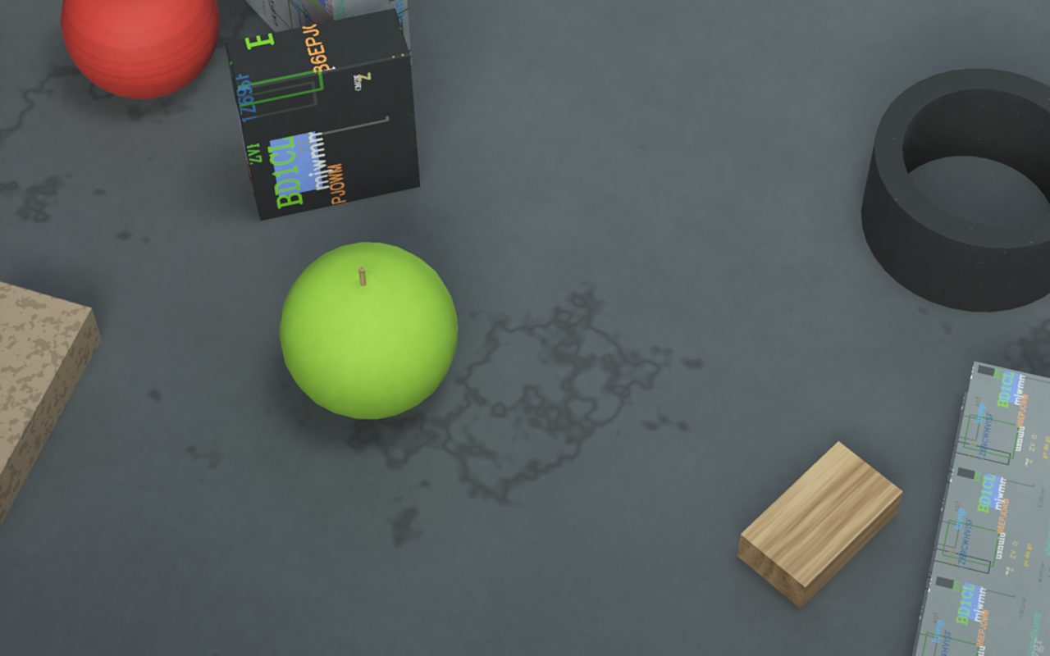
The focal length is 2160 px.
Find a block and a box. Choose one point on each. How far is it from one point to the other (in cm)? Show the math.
Block: pixel (819, 524), depth ≈ 87.3 cm
Box: pixel (326, 113), depth ≈ 93.4 cm
Difference across the image ≈ 26.8 cm
Depth difference = 93.4 - 87.3 = 6.1 cm
Straight-line distance = √(difference across the image² + depth difference²) = √(26.8² + 6.1²) = 27.5 cm
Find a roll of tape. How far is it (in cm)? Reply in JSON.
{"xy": [942, 239], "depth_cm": 92.0}
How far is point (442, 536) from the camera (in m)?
0.893
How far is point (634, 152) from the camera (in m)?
1.005
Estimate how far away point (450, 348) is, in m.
0.897
